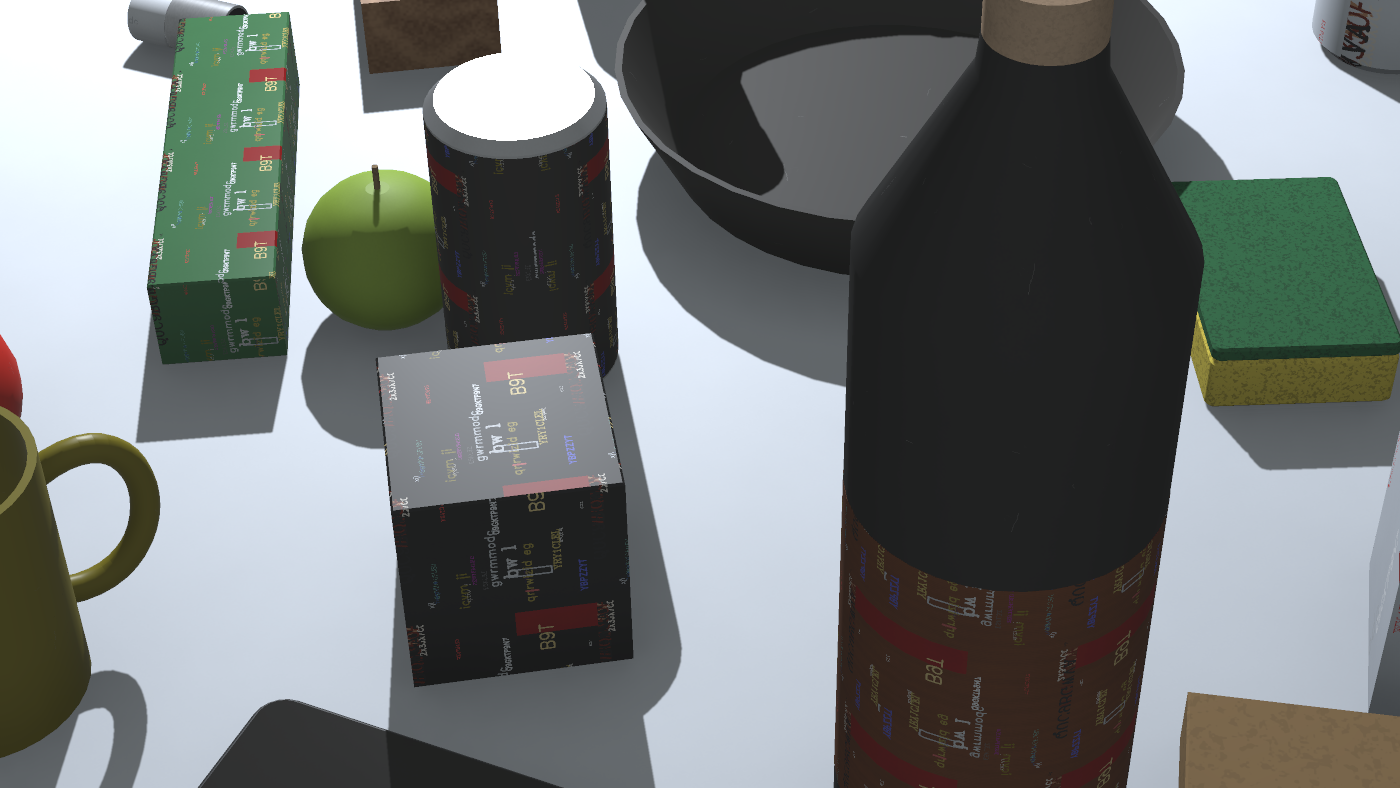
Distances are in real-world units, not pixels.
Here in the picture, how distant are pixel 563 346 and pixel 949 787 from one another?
0.225m

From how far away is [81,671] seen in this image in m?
0.802

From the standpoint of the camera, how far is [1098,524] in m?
0.609

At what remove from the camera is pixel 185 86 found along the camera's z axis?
102.1 centimetres

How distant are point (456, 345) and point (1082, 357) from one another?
0.387 m

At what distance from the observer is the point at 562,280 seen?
87.8 cm

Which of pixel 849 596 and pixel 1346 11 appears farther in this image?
pixel 1346 11

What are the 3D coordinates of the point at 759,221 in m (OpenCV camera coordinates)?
(0.024, -0.069, 0.962)

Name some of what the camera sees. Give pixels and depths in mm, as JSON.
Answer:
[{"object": "box", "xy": [506, 509], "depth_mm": 762}, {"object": "can", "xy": [522, 202], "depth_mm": 851}]

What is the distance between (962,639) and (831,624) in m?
0.196

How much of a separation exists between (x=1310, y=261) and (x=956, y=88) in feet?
1.305

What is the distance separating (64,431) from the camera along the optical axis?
0.911 m

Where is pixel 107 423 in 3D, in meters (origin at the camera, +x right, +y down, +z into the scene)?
(-0.225, 0.011, 0.914)

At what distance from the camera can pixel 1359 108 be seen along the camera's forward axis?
3.494ft

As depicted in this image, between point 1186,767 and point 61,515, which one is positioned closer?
point 1186,767

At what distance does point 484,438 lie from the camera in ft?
2.563

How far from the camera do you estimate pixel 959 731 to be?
656 mm

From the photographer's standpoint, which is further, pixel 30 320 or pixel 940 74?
pixel 940 74
